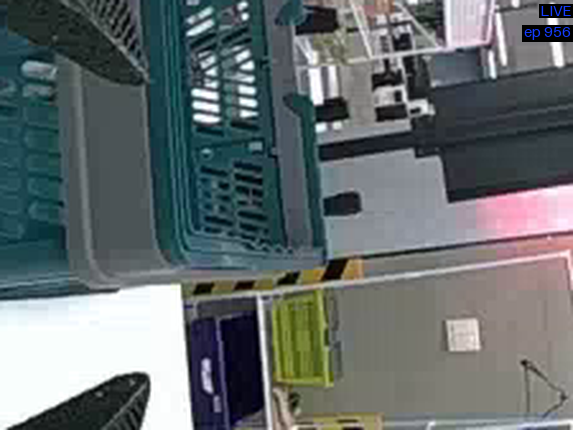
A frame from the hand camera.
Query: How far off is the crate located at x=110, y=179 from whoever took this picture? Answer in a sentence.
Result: I'd say 1ft.
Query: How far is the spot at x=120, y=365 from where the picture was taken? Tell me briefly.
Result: Looks like 2ft.
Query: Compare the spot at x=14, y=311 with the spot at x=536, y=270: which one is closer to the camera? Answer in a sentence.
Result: The spot at x=14, y=311 is nearer.
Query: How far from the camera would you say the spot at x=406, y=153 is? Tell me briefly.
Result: Maybe 7ft.
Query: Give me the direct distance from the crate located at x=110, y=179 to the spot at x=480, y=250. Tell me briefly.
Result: About 7ft, straight-line.
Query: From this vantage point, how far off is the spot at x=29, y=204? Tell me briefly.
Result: Approximately 1ft.
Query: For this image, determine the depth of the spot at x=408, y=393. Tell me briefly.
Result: Somewhere near 7ft.
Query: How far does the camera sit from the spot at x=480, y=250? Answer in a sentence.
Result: It's roughly 7ft from the lens.
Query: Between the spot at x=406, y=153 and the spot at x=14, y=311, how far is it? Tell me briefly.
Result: Somewhere around 6ft.
